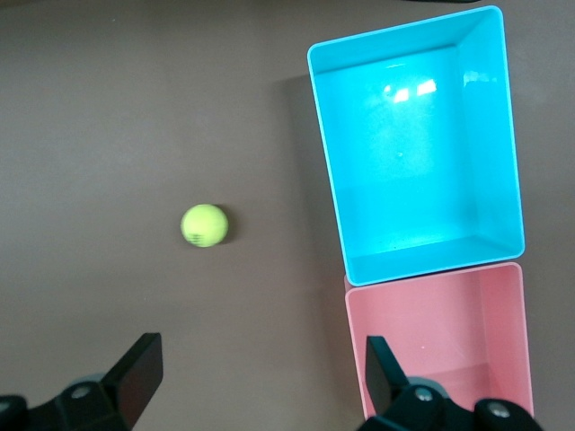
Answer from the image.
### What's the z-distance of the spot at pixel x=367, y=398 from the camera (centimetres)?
53.8 centimetres.

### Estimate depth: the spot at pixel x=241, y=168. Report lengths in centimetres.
55.8 centimetres.

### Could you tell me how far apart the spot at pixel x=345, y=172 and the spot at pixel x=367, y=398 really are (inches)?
14.0 inches.

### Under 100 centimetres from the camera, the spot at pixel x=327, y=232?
Yes.

